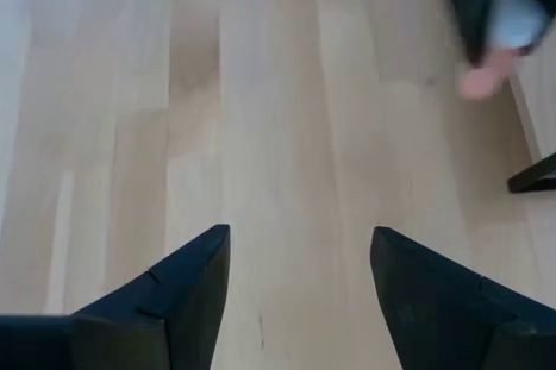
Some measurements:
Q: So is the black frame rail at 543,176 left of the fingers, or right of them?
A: right
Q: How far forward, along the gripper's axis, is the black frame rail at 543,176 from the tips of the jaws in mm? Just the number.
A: 148
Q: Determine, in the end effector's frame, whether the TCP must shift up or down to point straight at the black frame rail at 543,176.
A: down
